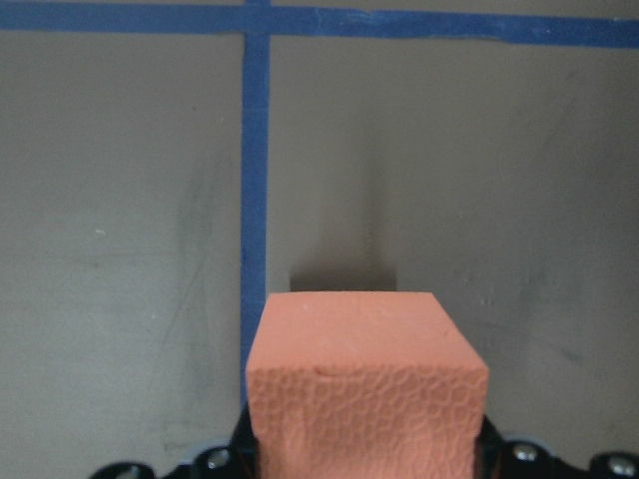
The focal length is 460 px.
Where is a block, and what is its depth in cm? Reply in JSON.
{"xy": [366, 383], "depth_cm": 11.4}
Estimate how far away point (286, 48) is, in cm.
17.0
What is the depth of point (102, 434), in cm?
19.7
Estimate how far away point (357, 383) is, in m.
0.114
